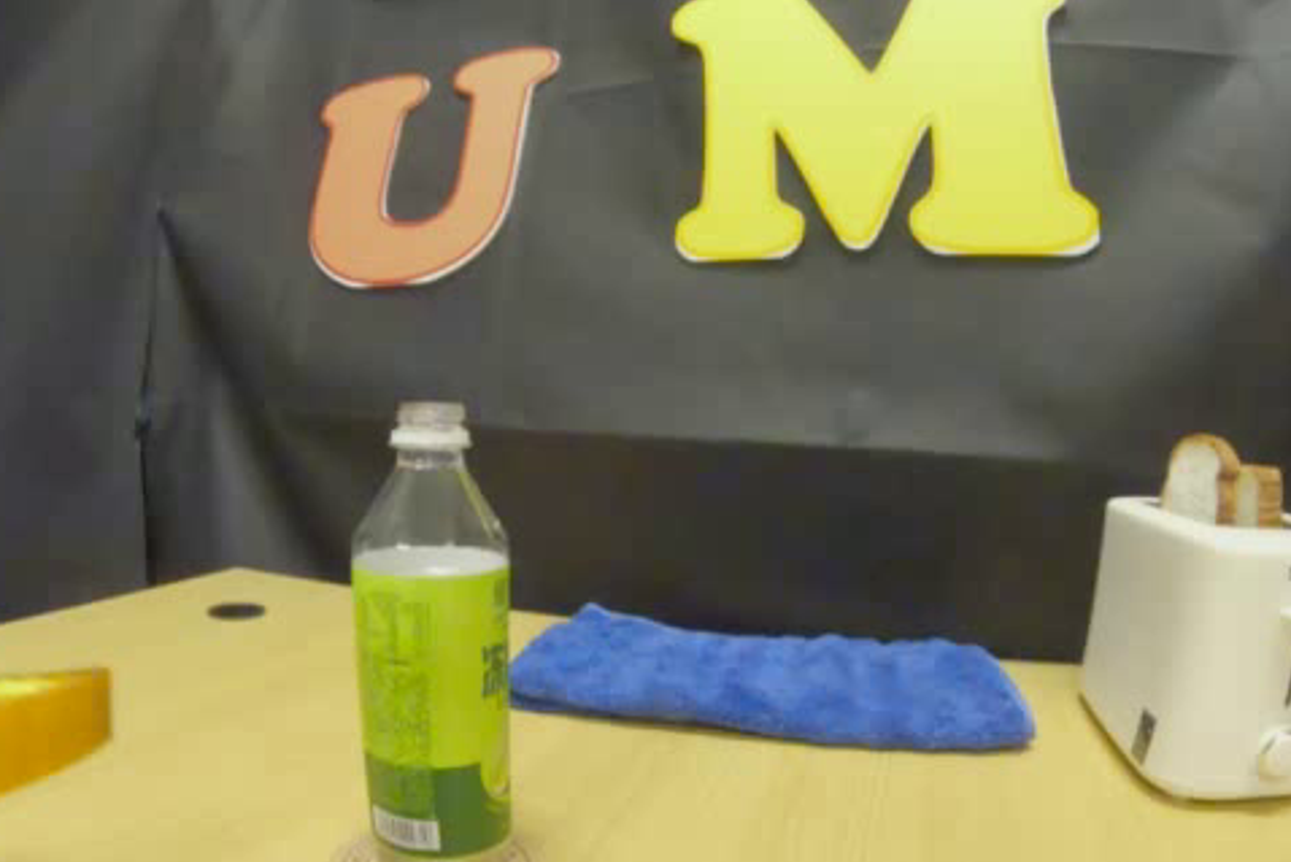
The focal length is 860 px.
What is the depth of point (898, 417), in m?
0.642
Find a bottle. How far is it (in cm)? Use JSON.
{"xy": [425, 566], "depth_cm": 29.3}
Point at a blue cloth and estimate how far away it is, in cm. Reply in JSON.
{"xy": [784, 687], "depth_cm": 55.2}
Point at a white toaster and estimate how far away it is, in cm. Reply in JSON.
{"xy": [1227, 606], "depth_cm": 35.4}
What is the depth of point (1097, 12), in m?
0.509
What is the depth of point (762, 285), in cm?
69.1
